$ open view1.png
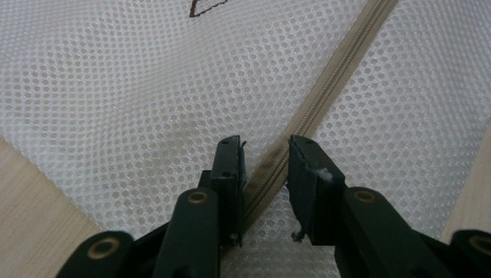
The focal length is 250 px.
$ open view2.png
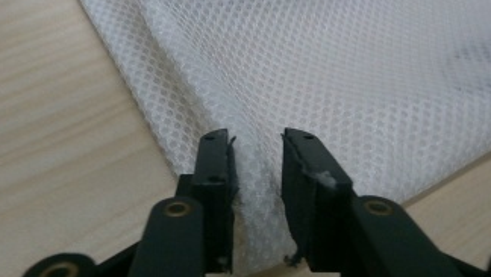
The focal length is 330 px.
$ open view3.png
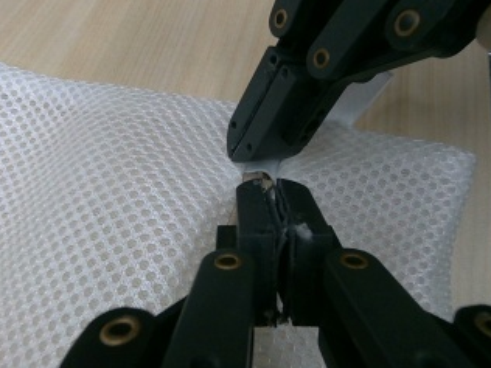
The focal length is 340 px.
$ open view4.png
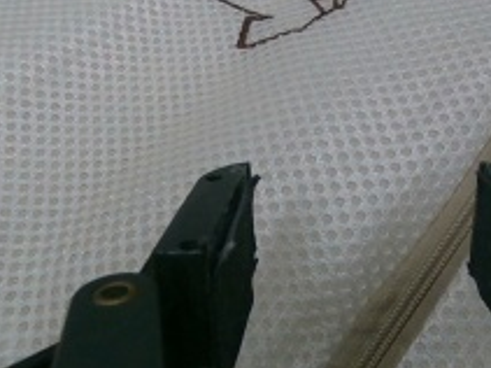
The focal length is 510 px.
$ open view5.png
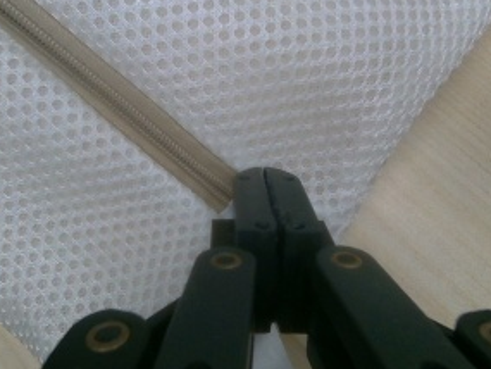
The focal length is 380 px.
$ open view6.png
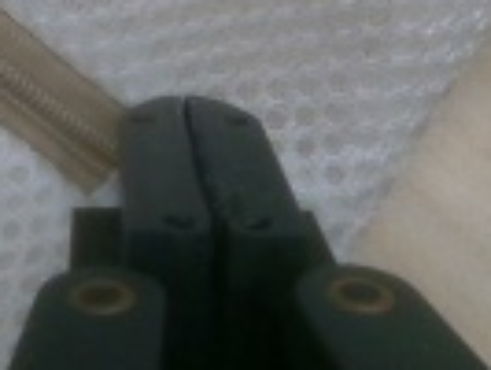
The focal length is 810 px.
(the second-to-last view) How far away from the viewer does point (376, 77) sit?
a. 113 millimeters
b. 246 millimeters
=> a
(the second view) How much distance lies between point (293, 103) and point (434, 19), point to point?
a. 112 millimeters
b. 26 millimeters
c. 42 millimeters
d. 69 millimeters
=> a
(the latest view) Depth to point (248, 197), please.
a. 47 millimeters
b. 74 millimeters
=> b
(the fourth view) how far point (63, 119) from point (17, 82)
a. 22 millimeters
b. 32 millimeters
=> a
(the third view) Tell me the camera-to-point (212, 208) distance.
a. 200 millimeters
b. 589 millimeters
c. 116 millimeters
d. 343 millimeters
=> c
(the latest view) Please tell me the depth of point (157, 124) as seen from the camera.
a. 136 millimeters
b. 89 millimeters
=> b
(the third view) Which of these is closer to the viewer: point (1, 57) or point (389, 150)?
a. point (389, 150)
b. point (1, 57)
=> a
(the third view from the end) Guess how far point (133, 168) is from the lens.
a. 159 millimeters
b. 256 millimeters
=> a
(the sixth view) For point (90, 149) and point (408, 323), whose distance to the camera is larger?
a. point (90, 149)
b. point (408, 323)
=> a
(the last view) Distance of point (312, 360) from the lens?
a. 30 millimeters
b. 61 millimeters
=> b
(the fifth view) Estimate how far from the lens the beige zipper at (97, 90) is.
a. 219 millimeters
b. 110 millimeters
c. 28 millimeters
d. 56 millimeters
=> b
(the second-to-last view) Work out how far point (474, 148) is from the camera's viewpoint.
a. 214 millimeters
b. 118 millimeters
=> b
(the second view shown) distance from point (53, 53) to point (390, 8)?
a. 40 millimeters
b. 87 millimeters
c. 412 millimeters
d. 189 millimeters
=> d
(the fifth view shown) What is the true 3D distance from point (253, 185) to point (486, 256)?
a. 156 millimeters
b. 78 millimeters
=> b
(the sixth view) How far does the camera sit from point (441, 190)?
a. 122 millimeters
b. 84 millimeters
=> a
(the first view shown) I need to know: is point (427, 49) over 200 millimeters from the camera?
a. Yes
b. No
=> b
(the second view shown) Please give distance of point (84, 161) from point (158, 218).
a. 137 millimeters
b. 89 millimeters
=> b
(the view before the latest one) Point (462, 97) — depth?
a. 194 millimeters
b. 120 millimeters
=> b
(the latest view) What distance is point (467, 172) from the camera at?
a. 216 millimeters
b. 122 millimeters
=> b
